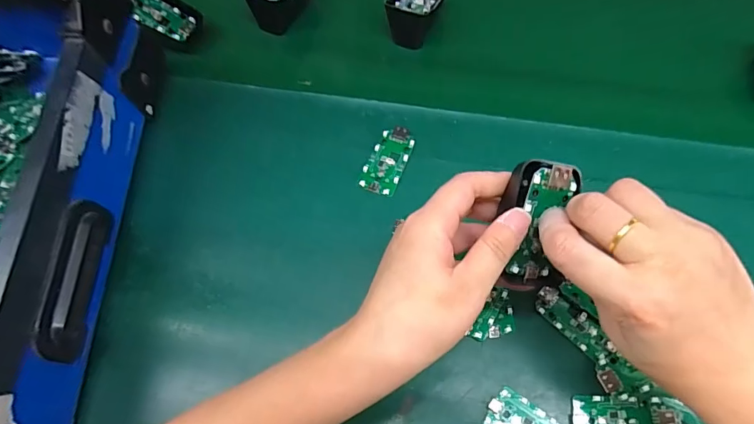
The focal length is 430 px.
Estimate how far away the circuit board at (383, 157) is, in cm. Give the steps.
Edge pixels: (401, 126), (372, 192)
True span ~ 6.0 cm
Span in the image = sqrt((401 - 372)**2 + (192 - 126)**2) = 72 px
Distance = focal length * true span / span in the image = 430 * 6.0 / 72 = 35.8 cm
